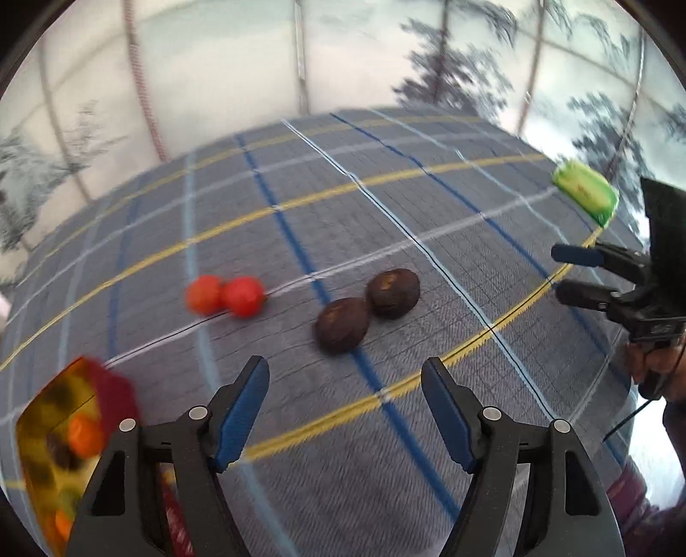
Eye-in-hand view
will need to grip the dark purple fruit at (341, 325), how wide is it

Around 38 millimetres, I'd say.

